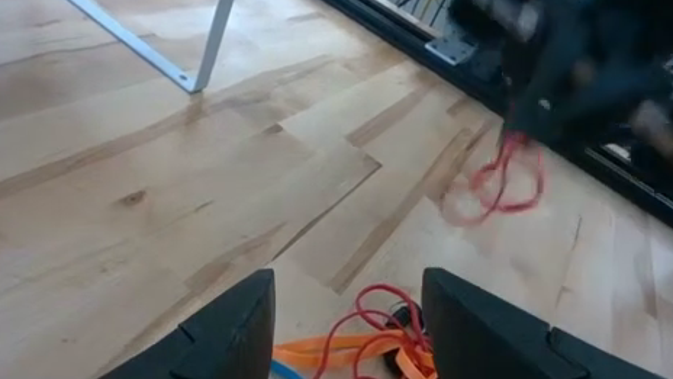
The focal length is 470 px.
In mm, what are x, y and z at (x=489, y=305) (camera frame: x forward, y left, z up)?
(86, -28, -21)

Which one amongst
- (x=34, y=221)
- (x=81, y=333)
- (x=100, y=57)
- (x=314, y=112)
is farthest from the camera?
(x=314, y=112)

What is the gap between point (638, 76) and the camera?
267 millimetres

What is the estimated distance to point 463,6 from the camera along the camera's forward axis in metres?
0.320

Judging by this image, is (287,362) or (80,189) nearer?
(287,362)

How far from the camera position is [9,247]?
0.712 feet

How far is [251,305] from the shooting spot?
82 millimetres

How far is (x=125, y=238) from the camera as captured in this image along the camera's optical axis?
0.819ft

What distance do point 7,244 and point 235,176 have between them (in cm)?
14.4

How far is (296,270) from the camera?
28.5 cm

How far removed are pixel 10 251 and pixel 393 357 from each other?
0.679 ft

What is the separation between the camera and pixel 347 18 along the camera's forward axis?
2.213 ft

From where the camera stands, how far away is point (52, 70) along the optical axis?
12.86 inches

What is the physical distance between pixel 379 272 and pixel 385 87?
28.8 cm

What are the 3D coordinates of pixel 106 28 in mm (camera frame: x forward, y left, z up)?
(394, 197, 138)

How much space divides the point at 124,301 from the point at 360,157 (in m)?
0.241

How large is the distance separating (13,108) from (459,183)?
36.2cm

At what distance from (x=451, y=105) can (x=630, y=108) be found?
32.1 centimetres

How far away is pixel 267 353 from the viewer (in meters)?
0.091

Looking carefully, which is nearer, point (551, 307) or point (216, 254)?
point (216, 254)

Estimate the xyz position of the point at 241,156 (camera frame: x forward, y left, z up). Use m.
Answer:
(0.345, 0.071, 0.024)

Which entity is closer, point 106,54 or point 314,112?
point 106,54

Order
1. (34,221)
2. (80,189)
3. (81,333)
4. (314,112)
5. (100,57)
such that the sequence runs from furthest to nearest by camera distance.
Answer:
(314,112)
(100,57)
(80,189)
(34,221)
(81,333)
